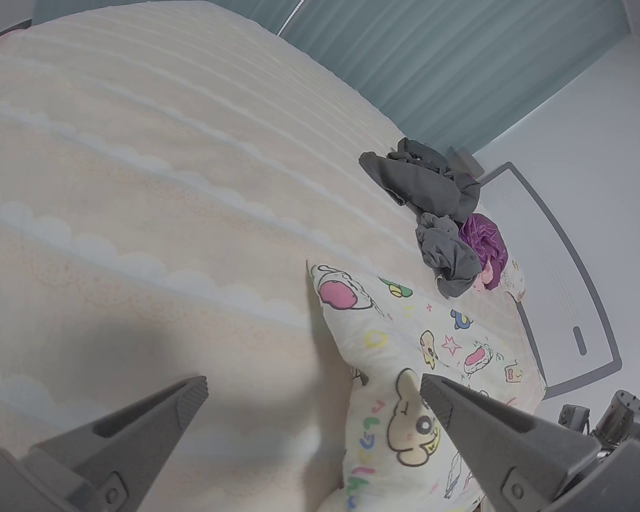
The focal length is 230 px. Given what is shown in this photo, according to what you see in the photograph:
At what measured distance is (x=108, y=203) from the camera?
0.102 m

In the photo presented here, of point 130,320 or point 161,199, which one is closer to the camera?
point 130,320

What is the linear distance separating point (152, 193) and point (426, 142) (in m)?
1.930

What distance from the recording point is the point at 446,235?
349 millimetres

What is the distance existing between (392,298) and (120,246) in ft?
0.615

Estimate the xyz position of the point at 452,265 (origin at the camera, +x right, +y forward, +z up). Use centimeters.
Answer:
(20.7, 33.1, -1.2)

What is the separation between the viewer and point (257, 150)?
0.219m

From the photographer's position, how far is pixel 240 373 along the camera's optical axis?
0.345ft

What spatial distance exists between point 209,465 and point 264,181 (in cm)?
20.7

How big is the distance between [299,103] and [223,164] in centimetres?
28.4

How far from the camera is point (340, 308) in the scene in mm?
131

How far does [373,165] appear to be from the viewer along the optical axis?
0.389 meters

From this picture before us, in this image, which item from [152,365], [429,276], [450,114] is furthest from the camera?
[450,114]

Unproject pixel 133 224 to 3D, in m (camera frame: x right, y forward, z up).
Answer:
(-0.106, 0.107, 0.019)

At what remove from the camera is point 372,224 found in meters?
0.291

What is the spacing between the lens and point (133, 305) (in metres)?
0.088

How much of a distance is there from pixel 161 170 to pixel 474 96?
191.1 centimetres

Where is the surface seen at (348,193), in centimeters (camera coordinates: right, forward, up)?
(3.7, 29.3, 8.2)

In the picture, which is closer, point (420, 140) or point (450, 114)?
point (450, 114)

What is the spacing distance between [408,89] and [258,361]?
169.0 centimetres

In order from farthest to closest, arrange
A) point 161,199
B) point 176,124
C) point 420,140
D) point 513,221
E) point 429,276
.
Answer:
point 420,140
point 513,221
point 429,276
point 176,124
point 161,199

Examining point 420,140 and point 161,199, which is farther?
point 420,140

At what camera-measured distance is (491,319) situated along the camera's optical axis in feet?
1.603
